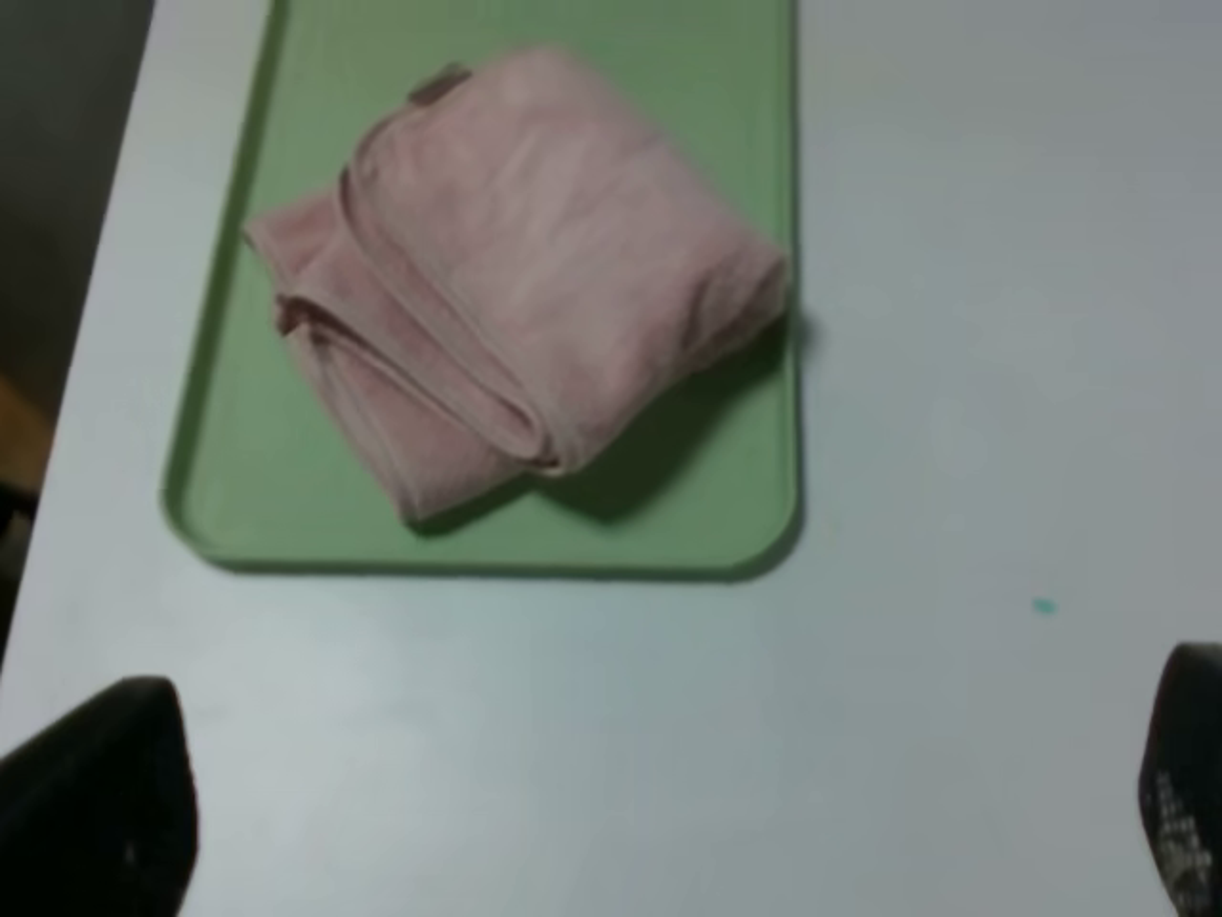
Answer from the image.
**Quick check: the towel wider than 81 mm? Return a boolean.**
true

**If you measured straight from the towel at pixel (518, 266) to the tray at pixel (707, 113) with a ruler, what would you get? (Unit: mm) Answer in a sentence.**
I get 151 mm.

